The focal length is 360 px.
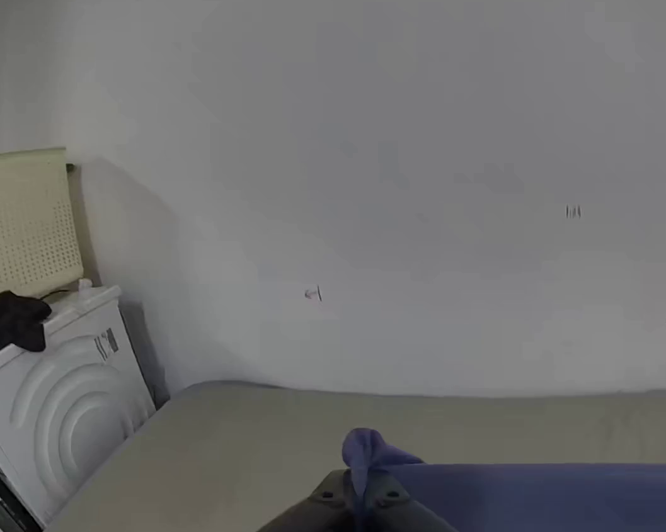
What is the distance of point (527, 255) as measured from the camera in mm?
745

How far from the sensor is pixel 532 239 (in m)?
0.73

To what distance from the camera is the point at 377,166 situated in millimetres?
800

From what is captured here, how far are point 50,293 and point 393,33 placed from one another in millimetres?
1231

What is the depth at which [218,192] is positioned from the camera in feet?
3.04

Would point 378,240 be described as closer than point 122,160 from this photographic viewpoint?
Yes

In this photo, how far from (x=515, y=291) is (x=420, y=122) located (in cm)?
44.7

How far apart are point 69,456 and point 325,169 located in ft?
3.20

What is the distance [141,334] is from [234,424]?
57.1 cm

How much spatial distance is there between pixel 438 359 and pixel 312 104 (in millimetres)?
702

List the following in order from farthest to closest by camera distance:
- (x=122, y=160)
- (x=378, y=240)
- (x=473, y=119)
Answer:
(x=122, y=160) → (x=378, y=240) → (x=473, y=119)

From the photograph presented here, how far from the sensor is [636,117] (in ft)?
1.94

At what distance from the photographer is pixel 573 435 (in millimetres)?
594

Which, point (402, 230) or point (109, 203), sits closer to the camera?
point (402, 230)

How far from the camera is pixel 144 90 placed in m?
0.92

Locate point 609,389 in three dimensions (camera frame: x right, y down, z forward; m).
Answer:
(0.755, 0.310, 0.736)

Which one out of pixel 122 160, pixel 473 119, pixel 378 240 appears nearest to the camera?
pixel 473 119

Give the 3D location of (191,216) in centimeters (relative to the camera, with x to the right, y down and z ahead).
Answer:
(-39.7, -14.7, 96.7)

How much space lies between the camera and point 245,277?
96.1 centimetres

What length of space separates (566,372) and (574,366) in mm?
27

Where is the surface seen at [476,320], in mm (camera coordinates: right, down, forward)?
(348, 127, 812)

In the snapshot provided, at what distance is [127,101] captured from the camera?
939mm

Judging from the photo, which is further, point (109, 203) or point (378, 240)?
point (109, 203)
